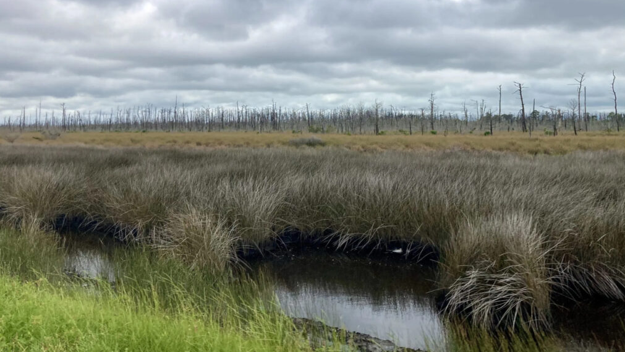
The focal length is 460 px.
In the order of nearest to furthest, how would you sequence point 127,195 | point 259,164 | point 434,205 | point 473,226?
point 473,226, point 434,205, point 127,195, point 259,164

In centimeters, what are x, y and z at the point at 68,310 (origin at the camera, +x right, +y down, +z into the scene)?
(-216, 119, 409)

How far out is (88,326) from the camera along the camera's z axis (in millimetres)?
3793

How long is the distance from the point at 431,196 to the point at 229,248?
12.3ft

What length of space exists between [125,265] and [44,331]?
3.05 meters

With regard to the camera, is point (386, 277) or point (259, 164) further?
point (259, 164)

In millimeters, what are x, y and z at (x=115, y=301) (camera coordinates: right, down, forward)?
(-2069, 1321, 4853)

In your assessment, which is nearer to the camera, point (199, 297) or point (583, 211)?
point (199, 297)

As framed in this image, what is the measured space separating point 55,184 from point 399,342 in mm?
9335

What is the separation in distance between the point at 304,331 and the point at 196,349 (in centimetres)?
126

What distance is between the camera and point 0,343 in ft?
11.6

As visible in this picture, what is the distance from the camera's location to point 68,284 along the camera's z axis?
17.9 ft

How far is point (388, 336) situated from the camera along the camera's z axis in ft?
16.5

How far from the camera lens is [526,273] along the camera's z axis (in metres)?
5.28

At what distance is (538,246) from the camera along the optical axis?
18.7ft

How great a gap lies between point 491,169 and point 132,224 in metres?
8.90

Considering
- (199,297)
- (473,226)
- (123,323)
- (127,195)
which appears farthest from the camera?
(127,195)

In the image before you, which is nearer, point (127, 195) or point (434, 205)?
point (434, 205)

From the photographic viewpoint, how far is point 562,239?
20.2 feet

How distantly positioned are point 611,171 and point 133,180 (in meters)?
12.0

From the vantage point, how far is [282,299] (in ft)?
20.0

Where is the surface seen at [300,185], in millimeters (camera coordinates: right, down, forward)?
(-270, 216, 10054)

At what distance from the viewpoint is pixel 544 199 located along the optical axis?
7980 mm
